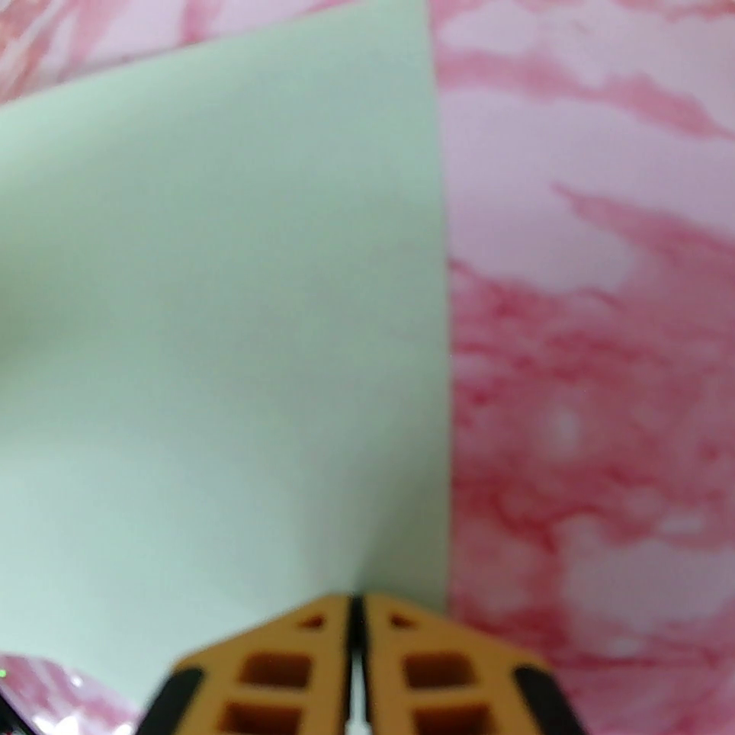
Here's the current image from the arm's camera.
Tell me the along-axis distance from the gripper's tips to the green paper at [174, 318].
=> 3.7cm in the pointing direction.
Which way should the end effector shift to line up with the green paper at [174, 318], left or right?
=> Left, as far as I can tell.
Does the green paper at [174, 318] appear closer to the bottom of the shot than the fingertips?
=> No.
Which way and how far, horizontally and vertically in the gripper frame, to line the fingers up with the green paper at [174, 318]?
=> You'd move 4.1cm to the left and 4.9cm up.
